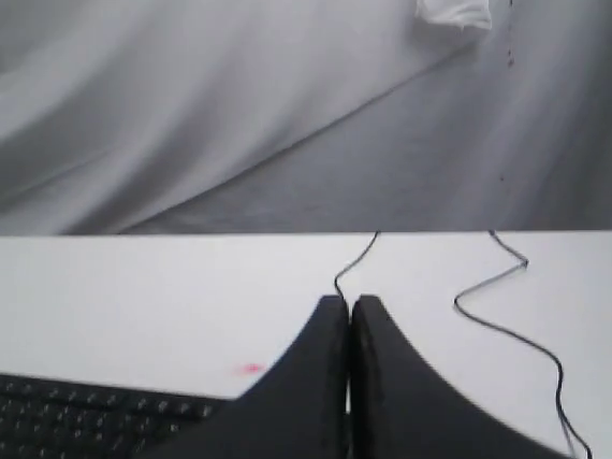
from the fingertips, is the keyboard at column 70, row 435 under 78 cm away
Yes

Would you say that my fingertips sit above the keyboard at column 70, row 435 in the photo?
Yes

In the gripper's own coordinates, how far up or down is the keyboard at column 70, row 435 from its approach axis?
Down 22.1 cm

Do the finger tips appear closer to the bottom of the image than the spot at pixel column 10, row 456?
No

